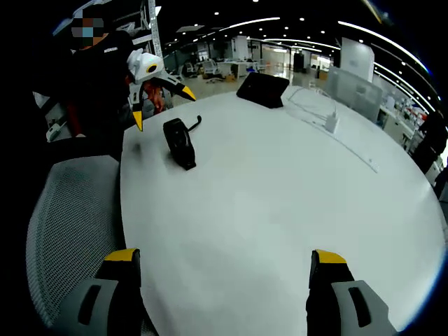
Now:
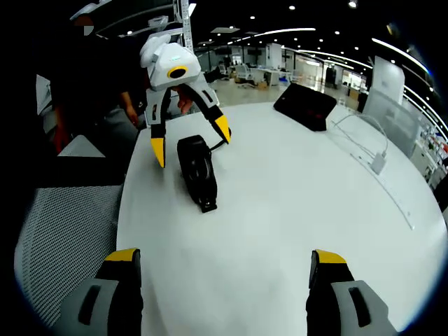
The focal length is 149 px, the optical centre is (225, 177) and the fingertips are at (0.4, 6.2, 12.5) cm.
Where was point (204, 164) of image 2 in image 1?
[183, 134]
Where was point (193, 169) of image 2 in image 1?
[177, 138]
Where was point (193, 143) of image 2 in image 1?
[174, 122]
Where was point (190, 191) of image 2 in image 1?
[175, 157]
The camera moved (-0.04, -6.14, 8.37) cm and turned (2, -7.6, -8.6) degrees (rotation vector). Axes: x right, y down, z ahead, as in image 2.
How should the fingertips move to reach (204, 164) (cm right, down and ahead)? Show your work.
Same point in image 1: (183, 134)
Lens distortion: too large to triangulate
Depth by eye ≈ 21.0 cm
Right of the camera ≈ -3.1 cm
Down from the camera ≈ -1.9 cm
From the fingertips = (right, down, depth) - fingertips = (-3.1, -1.9, 21.0) - (0.4, 6.2, 12.5) = (-3.5, -8.1, 8.5) cm
Would the fingertips close on that exact spot? no
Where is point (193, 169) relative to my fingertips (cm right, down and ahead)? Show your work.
Same point in image 1: (177, 138)
Lens distortion: too large to triangulate
Depth by eye ≈ 20.7 cm
Right of the camera ≈ -4.6 cm
Down from the camera ≈ -1.1 cm
From the fingertips = (right, down, depth) - fingertips = (-4.6, -1.1, 20.7) - (0.4, 6.2, 12.5) = (-5.0, -7.3, 8.2) cm
Would the fingertips close on that exact spot? no
